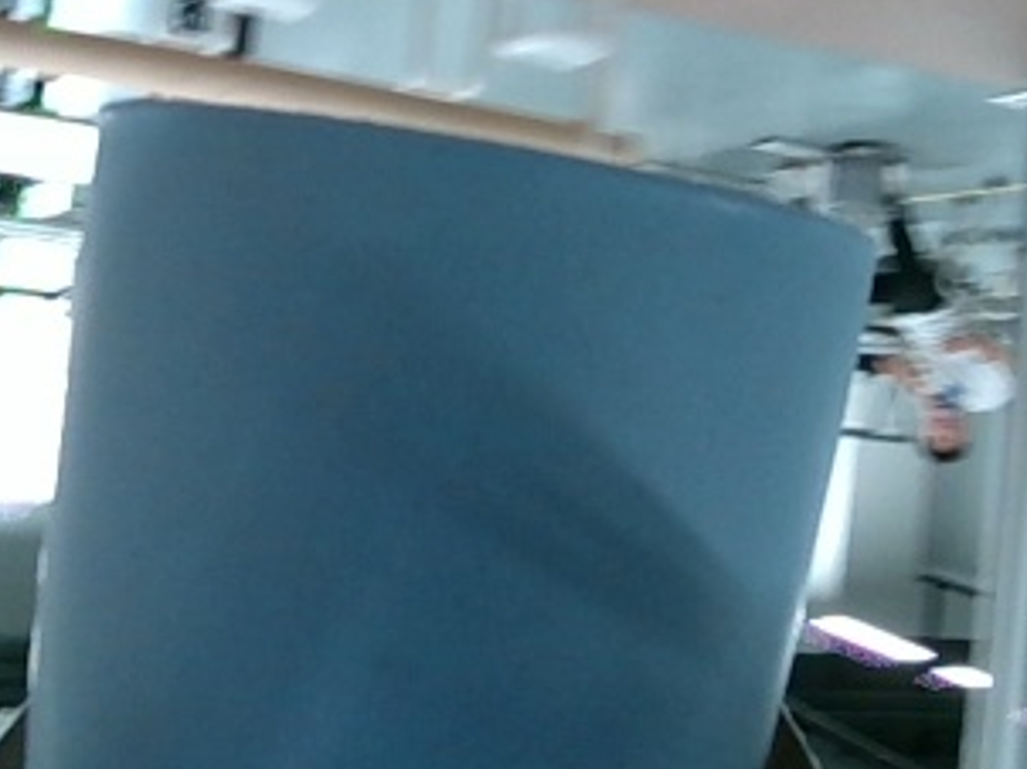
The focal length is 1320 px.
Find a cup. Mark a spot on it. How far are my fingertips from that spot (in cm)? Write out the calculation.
Where the fingertips would meet: at (407, 738), depth ≈ 16.4 cm
Cup: at (430, 569), depth ≈ 11.1 cm
Forward = object depth - fingertip depth = 11.1 - 16.4 = -5.3 cm
Right of the fingertips ≈ 0.5 cm
Down from the fingertips ≈ -3.4 cm
Total distance = √(forward² + right² + down²) = √((-5.3)² + 0.5² + (-3.4)²) = 6.3 cm
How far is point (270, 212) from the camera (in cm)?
11.0
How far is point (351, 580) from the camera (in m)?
0.111
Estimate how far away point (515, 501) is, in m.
0.112
